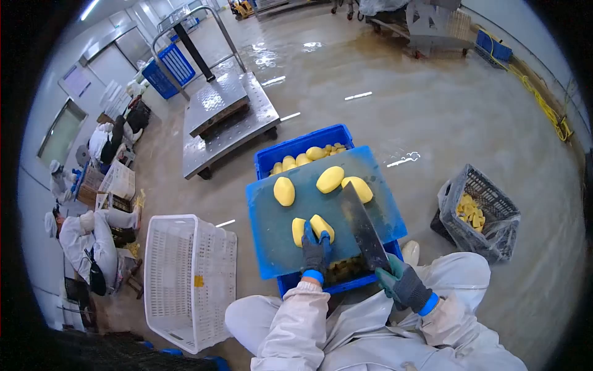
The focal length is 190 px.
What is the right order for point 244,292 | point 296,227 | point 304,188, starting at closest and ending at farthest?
1. point 296,227
2. point 304,188
3. point 244,292

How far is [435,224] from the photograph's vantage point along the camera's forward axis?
2.481ft

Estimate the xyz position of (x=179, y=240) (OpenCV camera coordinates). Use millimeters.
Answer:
(-802, 278, 958)

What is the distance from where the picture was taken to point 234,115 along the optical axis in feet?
3.446

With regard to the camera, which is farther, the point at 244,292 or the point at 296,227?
the point at 244,292

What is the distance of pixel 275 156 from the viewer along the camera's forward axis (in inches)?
31.39

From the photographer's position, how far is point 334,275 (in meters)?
0.760

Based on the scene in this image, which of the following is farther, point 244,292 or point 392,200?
point 244,292

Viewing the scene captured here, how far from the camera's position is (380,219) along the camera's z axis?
0.538 metres

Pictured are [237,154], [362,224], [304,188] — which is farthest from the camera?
[237,154]

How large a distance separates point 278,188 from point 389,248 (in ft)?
1.292

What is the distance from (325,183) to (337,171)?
57 mm

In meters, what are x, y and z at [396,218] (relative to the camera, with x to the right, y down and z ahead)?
(0.271, 0.071, 0.544)

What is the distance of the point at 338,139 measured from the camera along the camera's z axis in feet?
2.709

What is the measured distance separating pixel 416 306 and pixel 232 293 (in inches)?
35.10

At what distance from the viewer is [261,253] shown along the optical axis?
1.921 feet

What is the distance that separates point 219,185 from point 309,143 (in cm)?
74.3

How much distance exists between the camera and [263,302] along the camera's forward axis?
461mm

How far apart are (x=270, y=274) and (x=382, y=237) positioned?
0.367 meters

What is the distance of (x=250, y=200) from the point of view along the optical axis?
0.646 meters

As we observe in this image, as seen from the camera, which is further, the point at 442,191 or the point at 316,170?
the point at 442,191

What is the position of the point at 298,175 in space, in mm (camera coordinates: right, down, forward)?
(-35, -68, 653)

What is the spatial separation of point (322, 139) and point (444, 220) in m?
0.635
